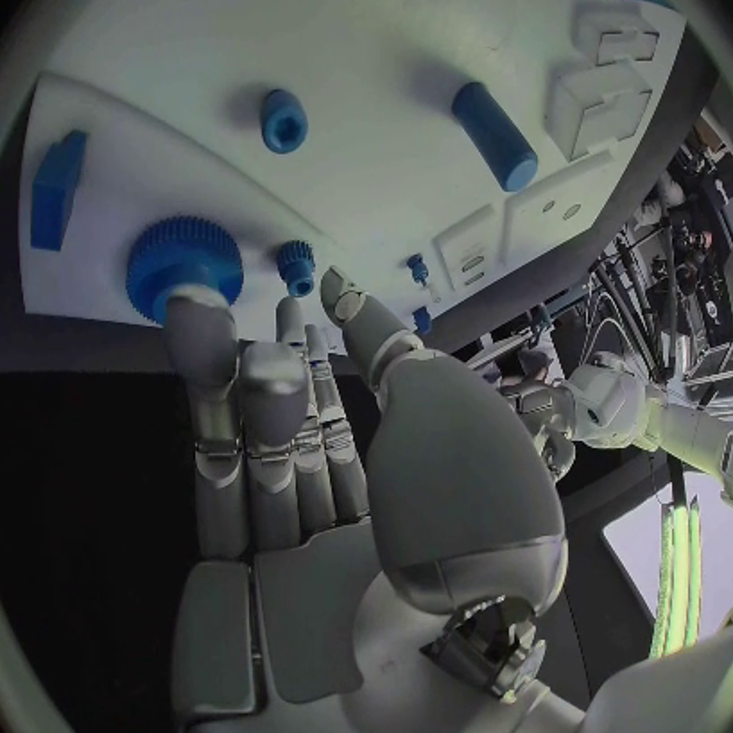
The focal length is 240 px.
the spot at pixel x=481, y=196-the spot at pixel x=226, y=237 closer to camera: the spot at pixel x=226, y=237
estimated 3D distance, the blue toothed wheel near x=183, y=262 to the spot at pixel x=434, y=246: 6.8 inches
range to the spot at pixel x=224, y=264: 4.1 inches
